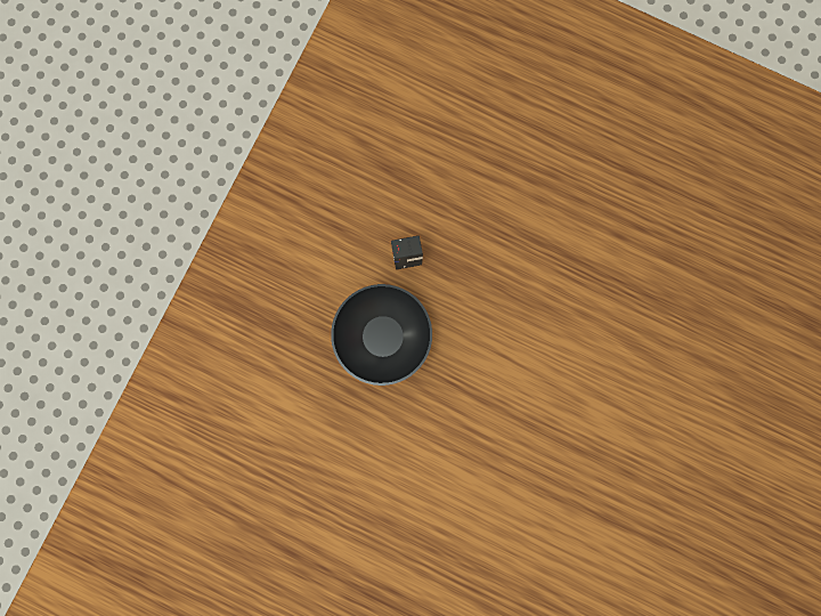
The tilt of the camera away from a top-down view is 6 degrees.
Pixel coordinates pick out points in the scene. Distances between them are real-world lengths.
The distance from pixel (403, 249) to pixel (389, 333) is 11 centimetres.
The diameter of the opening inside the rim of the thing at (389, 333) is 11 centimetres.
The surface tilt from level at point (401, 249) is 0 degrees.
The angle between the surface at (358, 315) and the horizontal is 38 degrees.
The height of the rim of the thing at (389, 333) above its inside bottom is 3 centimetres.
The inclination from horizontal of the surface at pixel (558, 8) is 0 degrees.
